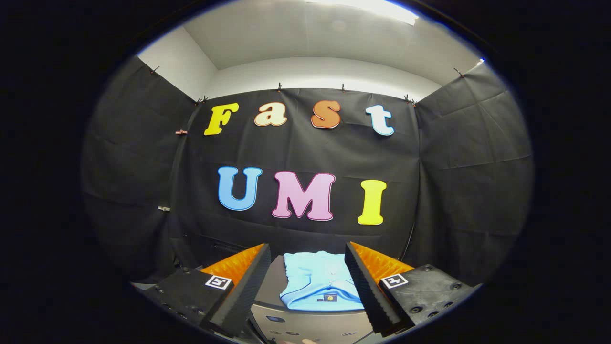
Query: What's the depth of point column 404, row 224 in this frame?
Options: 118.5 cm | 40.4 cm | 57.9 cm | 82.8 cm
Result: 82.8 cm
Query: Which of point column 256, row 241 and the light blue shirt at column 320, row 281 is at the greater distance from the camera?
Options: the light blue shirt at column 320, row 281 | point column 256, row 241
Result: point column 256, row 241
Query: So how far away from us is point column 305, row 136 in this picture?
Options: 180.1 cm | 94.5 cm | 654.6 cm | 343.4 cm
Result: 94.5 cm
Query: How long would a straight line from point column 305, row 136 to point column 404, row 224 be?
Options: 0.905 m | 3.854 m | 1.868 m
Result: 0.905 m
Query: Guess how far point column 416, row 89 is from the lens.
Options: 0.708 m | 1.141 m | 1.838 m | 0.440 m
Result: 1.141 m
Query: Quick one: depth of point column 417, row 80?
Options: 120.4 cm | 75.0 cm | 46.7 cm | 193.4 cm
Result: 120.4 cm
